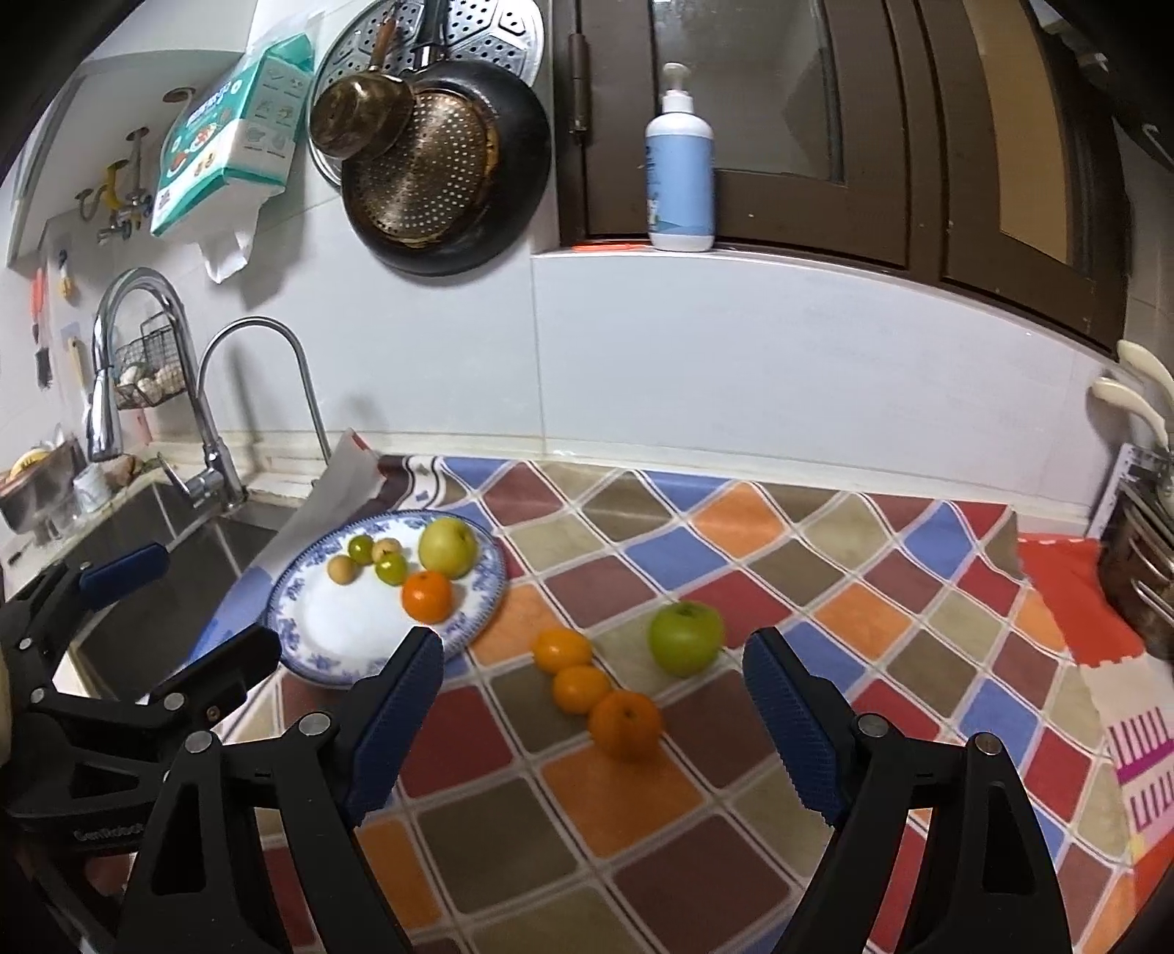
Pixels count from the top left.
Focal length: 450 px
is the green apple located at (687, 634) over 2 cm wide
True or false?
True
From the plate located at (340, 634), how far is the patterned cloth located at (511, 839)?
That's roughly 21.2 cm.
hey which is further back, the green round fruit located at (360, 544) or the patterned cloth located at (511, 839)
I think the green round fruit.
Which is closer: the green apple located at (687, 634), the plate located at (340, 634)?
The green apple, I think.
